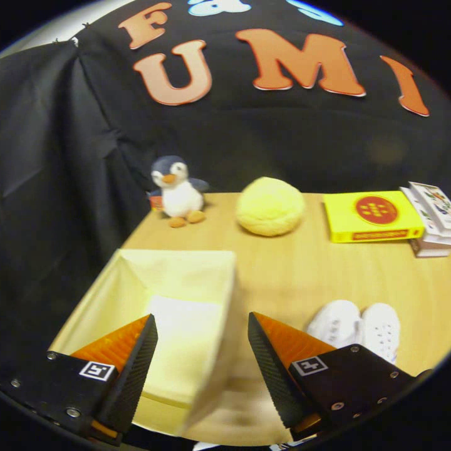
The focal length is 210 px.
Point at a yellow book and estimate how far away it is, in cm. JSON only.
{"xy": [371, 217], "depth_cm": 36.6}
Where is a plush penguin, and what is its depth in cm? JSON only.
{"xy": [181, 188], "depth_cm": 55.8}
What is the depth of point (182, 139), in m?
0.721
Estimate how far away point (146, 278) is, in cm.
35.1
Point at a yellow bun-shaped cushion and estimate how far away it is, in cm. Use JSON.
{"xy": [270, 205], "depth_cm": 42.4}
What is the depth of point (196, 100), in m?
0.568
